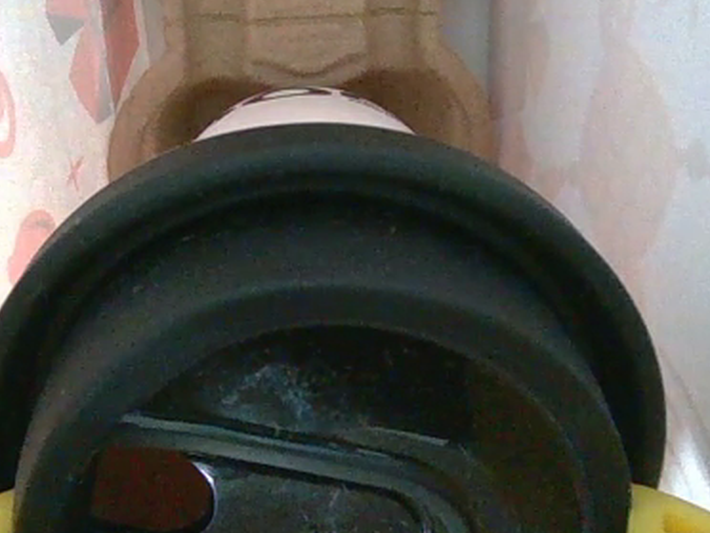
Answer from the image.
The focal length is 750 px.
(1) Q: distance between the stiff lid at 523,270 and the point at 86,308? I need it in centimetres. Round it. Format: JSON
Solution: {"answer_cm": 5}
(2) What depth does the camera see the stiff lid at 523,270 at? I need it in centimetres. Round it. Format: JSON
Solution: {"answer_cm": 8}
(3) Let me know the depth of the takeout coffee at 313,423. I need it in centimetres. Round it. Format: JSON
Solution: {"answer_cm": 8}
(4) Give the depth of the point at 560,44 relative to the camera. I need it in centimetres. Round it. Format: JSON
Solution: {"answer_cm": 16}
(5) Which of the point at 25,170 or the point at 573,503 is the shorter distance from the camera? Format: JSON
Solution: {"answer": "point at 573,503"}
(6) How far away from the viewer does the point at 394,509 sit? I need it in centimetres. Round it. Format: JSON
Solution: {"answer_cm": 8}
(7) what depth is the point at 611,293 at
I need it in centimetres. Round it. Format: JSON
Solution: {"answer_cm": 9}
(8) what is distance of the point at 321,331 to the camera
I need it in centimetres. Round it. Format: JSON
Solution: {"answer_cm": 7}
